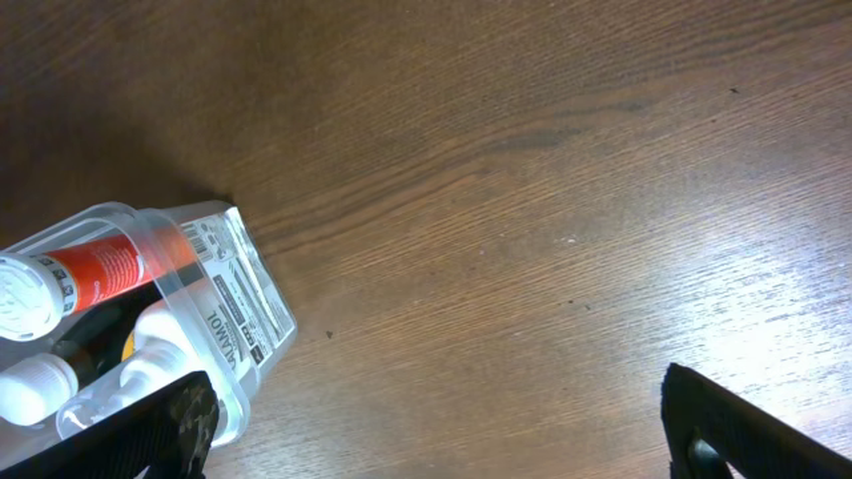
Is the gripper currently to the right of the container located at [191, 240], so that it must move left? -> yes
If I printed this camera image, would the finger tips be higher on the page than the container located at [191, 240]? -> No.
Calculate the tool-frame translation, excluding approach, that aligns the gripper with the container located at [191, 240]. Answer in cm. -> It's 12.7 centimeters left and 2.7 centimeters down.
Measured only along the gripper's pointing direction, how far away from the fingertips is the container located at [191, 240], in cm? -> 14.0 centimeters ahead.
